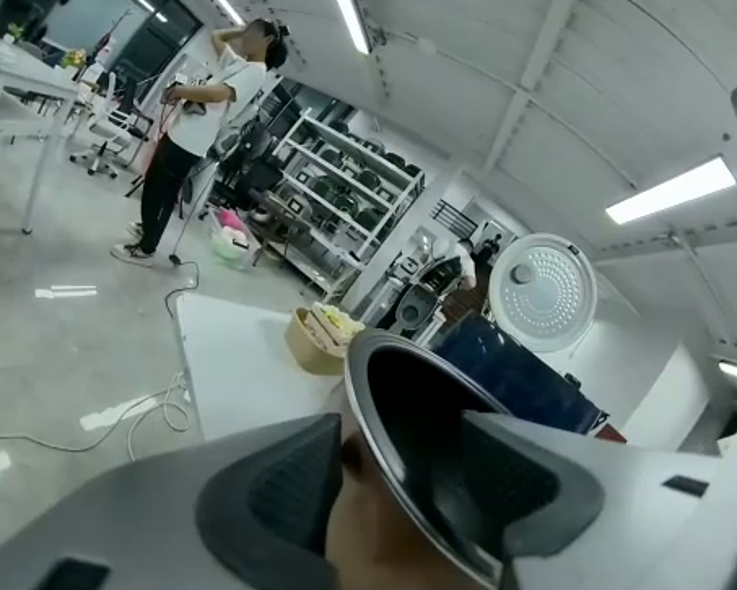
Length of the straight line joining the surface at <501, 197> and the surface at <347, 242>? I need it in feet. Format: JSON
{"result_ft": 7.0}
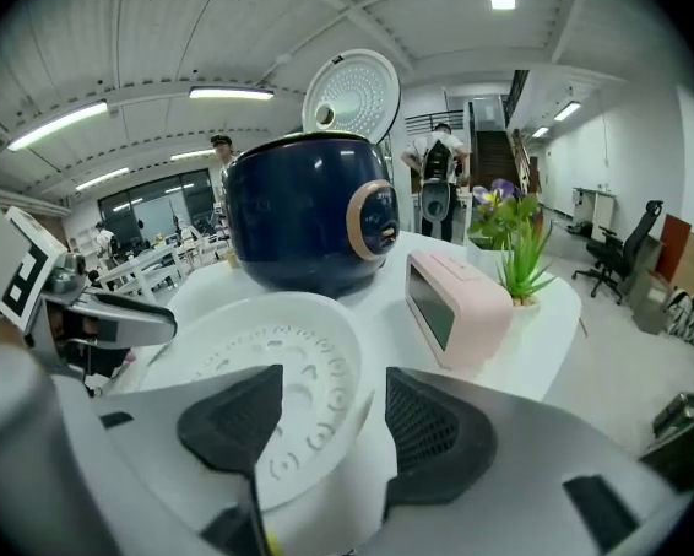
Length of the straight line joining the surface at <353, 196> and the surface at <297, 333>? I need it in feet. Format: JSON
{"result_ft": 0.5}
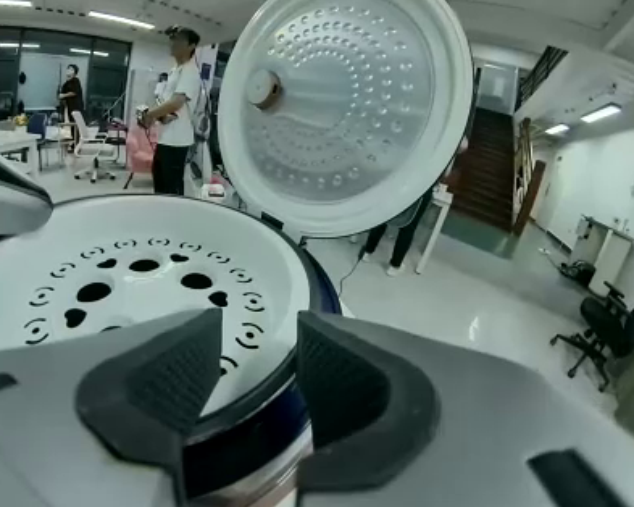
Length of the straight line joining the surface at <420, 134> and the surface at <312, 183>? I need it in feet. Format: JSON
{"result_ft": 0.3}
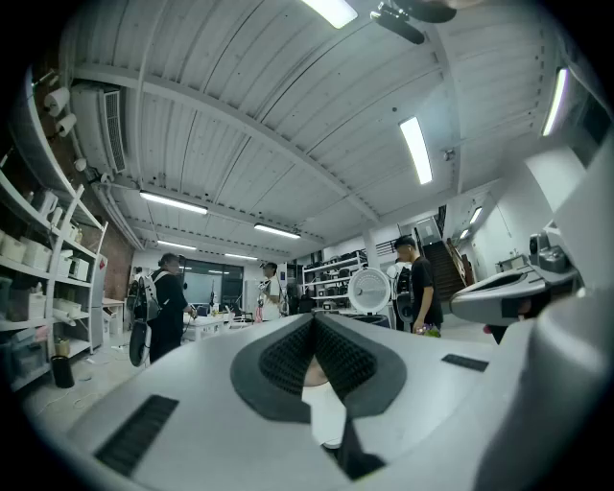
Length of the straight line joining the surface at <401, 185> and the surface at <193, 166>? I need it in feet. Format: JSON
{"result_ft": 11.8}
